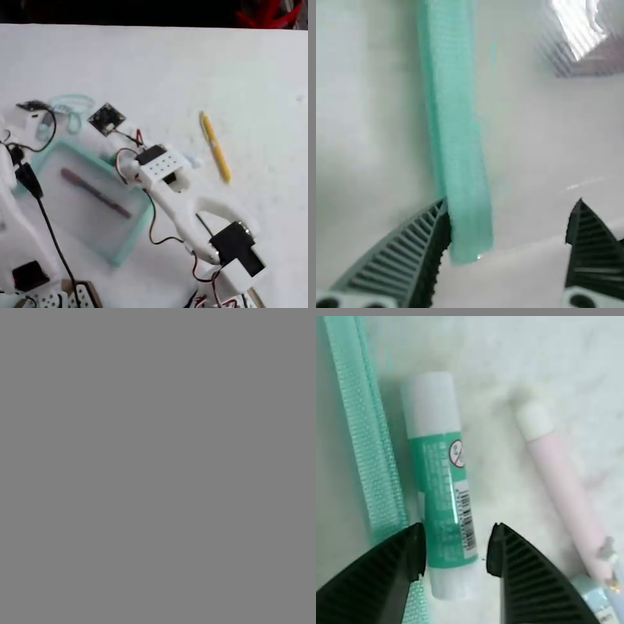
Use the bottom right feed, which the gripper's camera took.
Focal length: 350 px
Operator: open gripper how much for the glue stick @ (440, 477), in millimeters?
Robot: 21 millimeters
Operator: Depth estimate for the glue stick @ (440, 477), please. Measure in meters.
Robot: 0.138 meters
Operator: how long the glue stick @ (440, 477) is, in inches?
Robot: 3.5 inches
